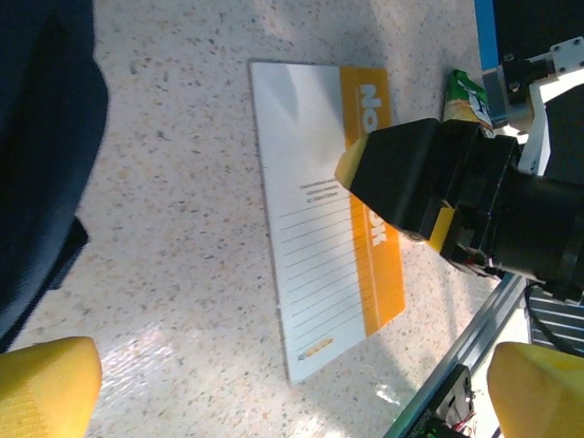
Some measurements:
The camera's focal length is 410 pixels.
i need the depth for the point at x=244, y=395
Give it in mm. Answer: It's roughly 240 mm from the lens.
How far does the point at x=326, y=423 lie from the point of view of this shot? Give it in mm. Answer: The depth is 294 mm.
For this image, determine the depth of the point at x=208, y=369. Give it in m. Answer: It's about 0.223 m away.
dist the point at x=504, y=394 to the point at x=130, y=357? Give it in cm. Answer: It's about 16.2 cm.
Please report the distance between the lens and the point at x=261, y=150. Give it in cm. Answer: Roughly 24.0 cm.
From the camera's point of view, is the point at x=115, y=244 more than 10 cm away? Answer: yes
